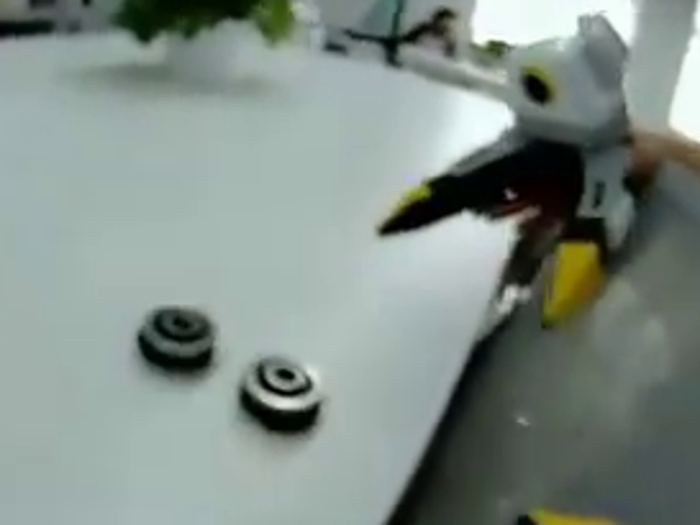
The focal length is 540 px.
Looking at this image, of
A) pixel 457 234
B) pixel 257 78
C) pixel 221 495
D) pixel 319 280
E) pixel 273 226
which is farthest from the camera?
pixel 257 78

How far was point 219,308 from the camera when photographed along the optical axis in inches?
13.57

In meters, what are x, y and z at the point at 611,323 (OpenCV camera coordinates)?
(0.157, 0.034, 0.296)

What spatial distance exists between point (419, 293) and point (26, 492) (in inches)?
12.84

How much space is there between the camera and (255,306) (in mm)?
360

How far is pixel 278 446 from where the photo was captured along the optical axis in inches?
10.19

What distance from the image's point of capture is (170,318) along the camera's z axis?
28.4 centimetres

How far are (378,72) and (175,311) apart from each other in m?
1.456

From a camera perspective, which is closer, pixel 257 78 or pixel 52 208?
pixel 52 208

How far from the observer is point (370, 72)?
1.570 m

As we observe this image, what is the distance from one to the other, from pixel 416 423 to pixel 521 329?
0.131 m

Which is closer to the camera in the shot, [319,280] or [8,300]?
[8,300]

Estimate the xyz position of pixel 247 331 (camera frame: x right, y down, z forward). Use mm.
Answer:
(-63, 43, 333)

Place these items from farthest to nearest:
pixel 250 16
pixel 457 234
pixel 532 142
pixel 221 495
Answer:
pixel 250 16, pixel 457 234, pixel 532 142, pixel 221 495

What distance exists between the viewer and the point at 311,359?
0.327m

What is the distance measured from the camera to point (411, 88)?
1.499 metres

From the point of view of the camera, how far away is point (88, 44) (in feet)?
3.550

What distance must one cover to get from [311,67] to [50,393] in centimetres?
125.4

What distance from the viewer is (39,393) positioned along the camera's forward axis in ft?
0.768

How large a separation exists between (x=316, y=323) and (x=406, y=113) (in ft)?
2.794

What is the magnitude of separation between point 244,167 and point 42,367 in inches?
14.71

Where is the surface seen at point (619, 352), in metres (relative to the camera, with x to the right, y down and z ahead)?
(0.149, 0.046, 0.270)

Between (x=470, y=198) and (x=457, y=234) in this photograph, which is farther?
(x=457, y=234)
